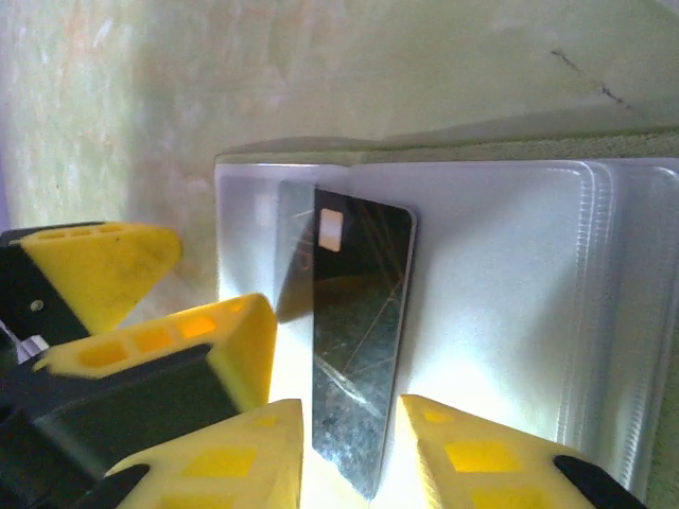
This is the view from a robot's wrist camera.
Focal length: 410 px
tool tip to the black VIP card at <362, 235>, distance please 2 inches
